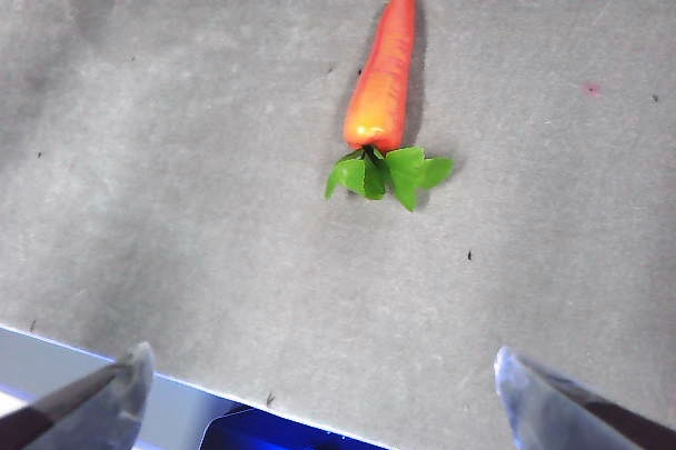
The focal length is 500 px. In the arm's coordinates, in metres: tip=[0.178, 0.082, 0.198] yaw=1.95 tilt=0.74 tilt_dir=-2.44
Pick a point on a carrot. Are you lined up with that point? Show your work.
Carrot: at (384, 78)
Going straight down, the gripper lands at: (412, 402)
Error right in the picture ≈ -0.005 m
Error up in the picture ≈ 0.206 m
Picture right, in the arm's axes = (cos(yaw), sin(yaw)) = (cos(1.95), sin(1.95)) = (-0.370, 0.929)
Picture up, in the arm's axes = (-sin(yaw), cos(yaw)) = (-0.929, -0.370)
Move = error right × picture right + error up × picture up = -0.005 × (-0.370, 0.929) + 0.206 × (-0.929, -0.370) = (-0.190, -0.081) m
Goal = tip + move = (0.178, 0.082) + (-0.190, -0.081) = (-0.012, 0.001) m
Length of the move = √((-0.190)² + (-0.081)²) = 0.207 m
Lined up (within 0.02 m)? 0.207 ≥ 0.02, so no
